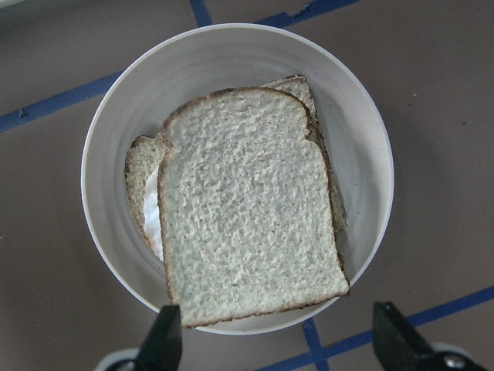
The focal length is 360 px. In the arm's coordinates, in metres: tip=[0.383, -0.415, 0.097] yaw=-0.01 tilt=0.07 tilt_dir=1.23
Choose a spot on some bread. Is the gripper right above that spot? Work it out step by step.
Bread: at (245, 214)
Going straight down, the gripper lands at: (266, 278)
Offset right in the image: about -0.011 m
Offset up in the image: about 0.038 m
Image right, in the arm's axes = (cos(yaw), sin(yaw)) = (cos(-0.01), sin(-0.01)) = (1.000, -0.010)
Image up, in the arm's axes = (-sin(yaw), cos(yaw)) = (0.010, 1.000)
Move = offset right * image right + offset up * image up = -0.011 * (1.000, -0.010) + 0.038 * (0.010, 1.000) = (-0.011, 0.038) m
Target = tip + move = (0.383, -0.415) + (-0.011, 0.038) = (0.372, -0.377) m
Distance to move = sqrt((-0.011)^2 + 0.038^2) = 0.040 m
Lined up (within 0.02 m)? 0.040 >= 0.02, so no
